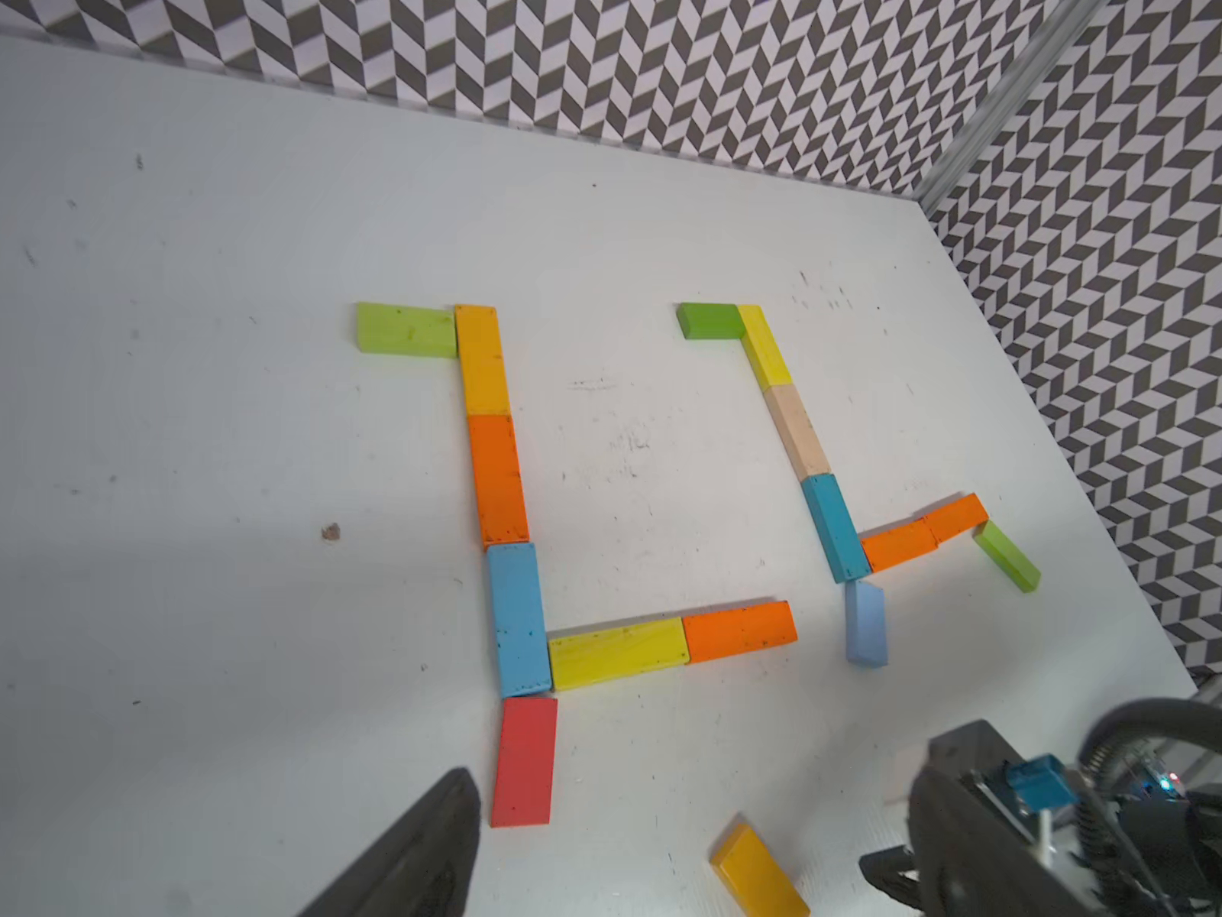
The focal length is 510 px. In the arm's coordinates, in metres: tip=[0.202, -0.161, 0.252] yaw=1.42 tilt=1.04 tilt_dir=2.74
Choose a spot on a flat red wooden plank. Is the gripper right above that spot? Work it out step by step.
Flat red wooden plank: at (523, 763)
Spot straight below the gripper: (507, 794)
Gap right in the image ≈ 0.006 m
Gap up in the image ≈ 0.015 m
Image right, in the arm's axes = (cos(yaw), sin(yaw)) = (cos(1.42), sin(1.42)) = (0.150, 0.989)
Image up, in the arm's axes = (-sin(yaw), cos(yaw)) = (-0.989, 0.150)
Move = gap right * image right + gap up * image up = 0.006 * (0.150, 0.989) + 0.015 * (-0.989, 0.150) = (-0.014, 0.008) m
New position = tip + move = (0.202, -0.161) + (-0.014, 0.008) = (0.188, -0.153) m
Length of the move = sqrt((-0.014)^2 + 0.008^2) = 0.016 m
Lined up (within 0.02 m)? 0.016 < 0.02, so yes
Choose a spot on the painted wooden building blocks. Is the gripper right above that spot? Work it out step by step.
Painted wooden building blocks: at (499, 476)
Spot straight below the gripper: (507, 794)
Gap right in the image ≈ -0.032 m
Gap up in the image ≈ 0.172 m
Image right, in the arm's axes = (cos(yaw), sin(yaw)) = (cos(1.42), sin(1.42)) = (0.150, 0.989)
Image up, in the arm's axes = (-sin(yaw), cos(yaw)) = (-0.989, 0.150)
Move = gap right * image right + gap up * image up = -0.032 * (0.150, 0.989) + 0.172 * (-0.989, 0.150) = (-0.175, -0.006) m
New position = tip + move = (0.202, -0.161) + (-0.175, -0.006) = (0.027, -0.167) m
Length of the move = sqrt((-0.175)^2 + (-0.006)^2) = 0.175 m
Lined up (within 0.02 m)? 0.175 >= 0.02, so no
